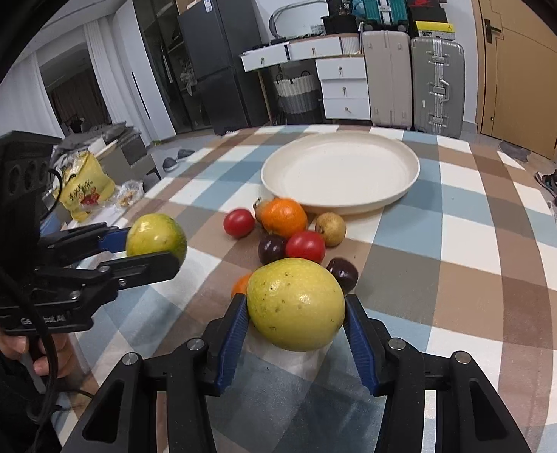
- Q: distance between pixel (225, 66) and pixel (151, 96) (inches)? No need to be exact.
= 58
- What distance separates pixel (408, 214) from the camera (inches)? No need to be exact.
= 8
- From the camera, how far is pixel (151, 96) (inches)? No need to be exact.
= 94
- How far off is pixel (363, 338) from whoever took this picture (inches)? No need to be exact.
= 3
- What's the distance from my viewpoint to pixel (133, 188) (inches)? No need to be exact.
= 27
